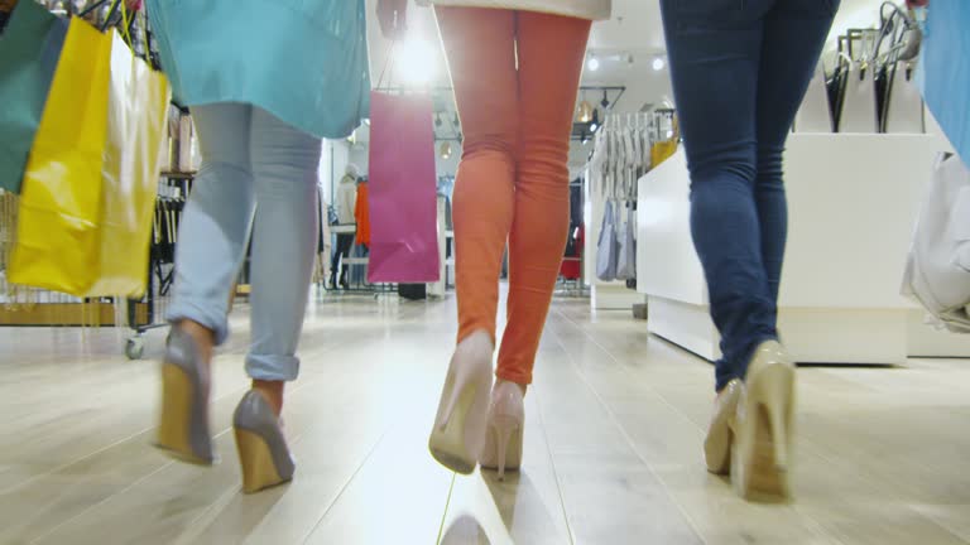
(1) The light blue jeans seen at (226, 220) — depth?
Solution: 1.31 meters
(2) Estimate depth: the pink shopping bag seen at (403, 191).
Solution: 1.44 meters
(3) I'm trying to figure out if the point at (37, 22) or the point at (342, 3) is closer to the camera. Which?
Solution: The point at (342, 3)
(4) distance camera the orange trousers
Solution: 1.38 meters
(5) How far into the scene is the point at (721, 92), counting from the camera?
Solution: 1.29 meters
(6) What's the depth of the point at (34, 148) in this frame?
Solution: 1.48 meters
